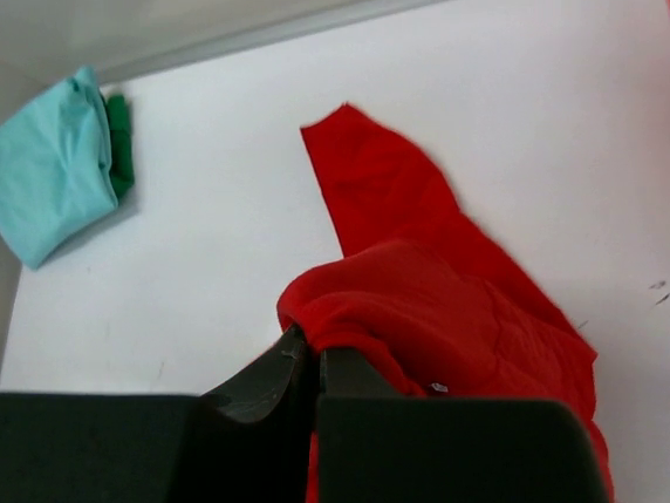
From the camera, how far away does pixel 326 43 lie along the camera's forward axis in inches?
20.55

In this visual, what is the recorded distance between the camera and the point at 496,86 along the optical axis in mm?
423

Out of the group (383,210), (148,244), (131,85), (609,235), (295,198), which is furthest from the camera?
(131,85)

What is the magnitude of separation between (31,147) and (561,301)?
2.231 ft

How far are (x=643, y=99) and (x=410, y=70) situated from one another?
0.208 meters

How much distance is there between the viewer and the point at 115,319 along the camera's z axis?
1.914ft

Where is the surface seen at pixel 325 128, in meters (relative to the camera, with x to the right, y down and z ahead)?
(-0.011, -0.131, 0.492)

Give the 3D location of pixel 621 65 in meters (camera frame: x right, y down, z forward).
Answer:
(0.238, -0.155, 0.378)

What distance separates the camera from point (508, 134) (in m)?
0.408

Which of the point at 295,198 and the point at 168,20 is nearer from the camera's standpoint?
the point at 295,198

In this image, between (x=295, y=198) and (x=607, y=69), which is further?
(x=295, y=198)

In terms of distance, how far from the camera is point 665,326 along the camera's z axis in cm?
32.8

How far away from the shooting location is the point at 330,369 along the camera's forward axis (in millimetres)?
92

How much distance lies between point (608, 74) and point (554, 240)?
0.148 m

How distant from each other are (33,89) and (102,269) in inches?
15.15

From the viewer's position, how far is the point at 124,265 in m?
0.596

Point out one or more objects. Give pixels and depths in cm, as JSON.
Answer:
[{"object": "dark green cloth", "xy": [121, 144], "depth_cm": 62.6}]

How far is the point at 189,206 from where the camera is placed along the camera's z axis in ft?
1.853
